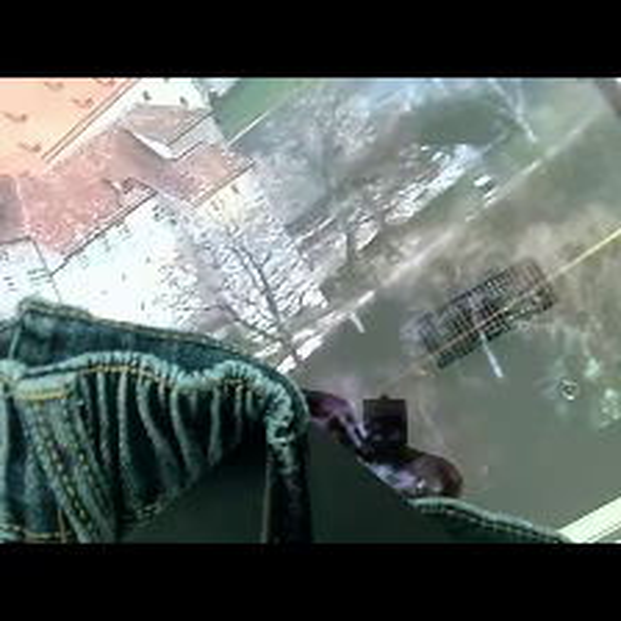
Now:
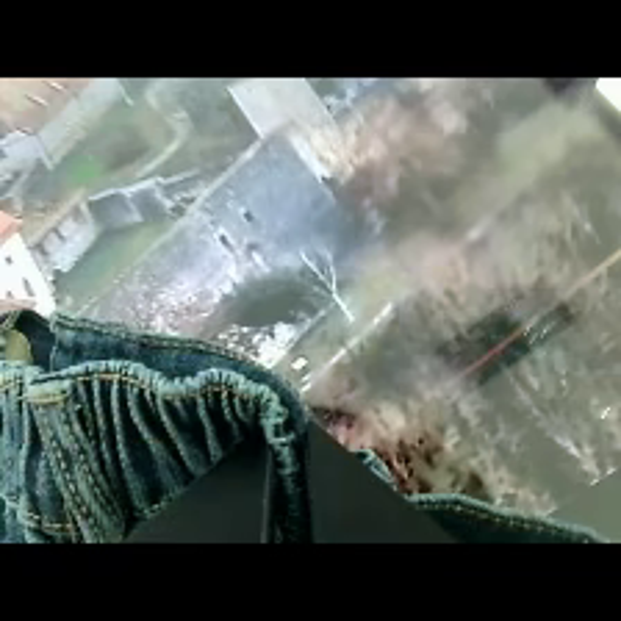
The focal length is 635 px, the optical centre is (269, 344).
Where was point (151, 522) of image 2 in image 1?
on the gripper
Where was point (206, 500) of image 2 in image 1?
on the gripper
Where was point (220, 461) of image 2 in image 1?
on the gripper
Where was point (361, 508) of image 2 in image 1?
on the gripper
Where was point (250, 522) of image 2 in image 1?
on the gripper
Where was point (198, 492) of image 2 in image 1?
on the gripper
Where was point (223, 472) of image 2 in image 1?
on the gripper
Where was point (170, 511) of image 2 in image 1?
on the gripper
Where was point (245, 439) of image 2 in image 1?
on the gripper
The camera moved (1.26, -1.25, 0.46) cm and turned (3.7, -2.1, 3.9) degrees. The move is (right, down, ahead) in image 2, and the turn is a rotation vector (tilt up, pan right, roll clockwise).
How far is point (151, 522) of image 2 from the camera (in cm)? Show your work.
Match in image 1: it moves with the camera, so can't triangulate
Depth by eye ≈ 10.5 cm
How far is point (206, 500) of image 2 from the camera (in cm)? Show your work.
Match in image 1: it moves with the camera, so can't triangulate
Depth by eye ≈ 11.2 cm
